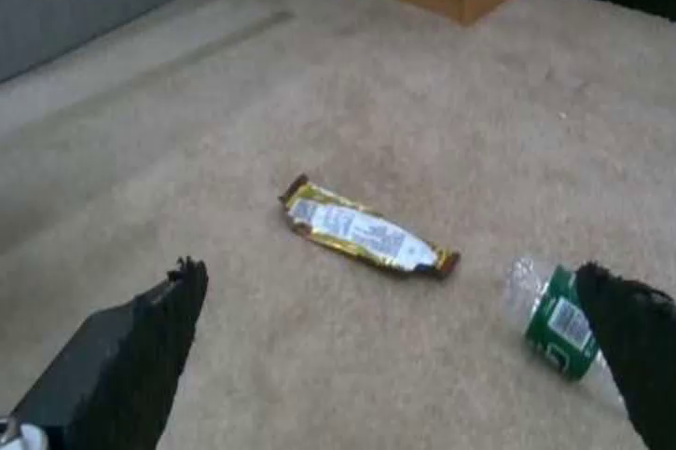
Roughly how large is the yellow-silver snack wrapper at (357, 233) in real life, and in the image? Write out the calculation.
True size ≈ 20.5 cm
Edge pixels: (282, 195), (445, 277)
Size in the image = √((445 - 282)² + (277 - 195)²) = 182 px
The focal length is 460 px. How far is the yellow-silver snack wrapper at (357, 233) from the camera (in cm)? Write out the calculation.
Distance from the camera = focal length · true size / size in the image = 460 · 20.5 / 182 = 51.8 cm
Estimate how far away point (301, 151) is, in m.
0.618
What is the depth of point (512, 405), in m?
0.388
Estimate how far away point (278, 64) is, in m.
0.779
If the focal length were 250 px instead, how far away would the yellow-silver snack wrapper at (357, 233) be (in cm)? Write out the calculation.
Distance from the camera = focal length · true size / size in the image = 250 · 20.5 / 182 = 28.2 cm
